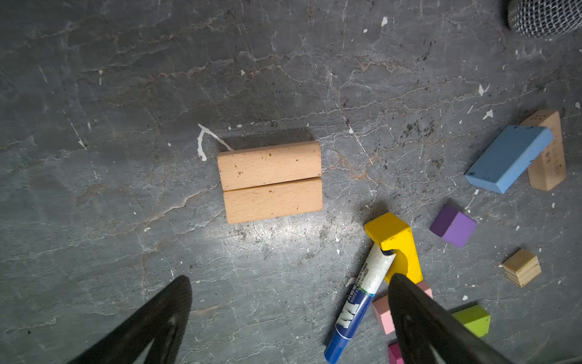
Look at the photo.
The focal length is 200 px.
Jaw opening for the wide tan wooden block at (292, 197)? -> 2.4cm.
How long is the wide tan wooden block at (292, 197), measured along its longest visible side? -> 7.4cm.
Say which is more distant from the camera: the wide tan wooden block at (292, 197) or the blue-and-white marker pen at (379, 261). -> The blue-and-white marker pen.
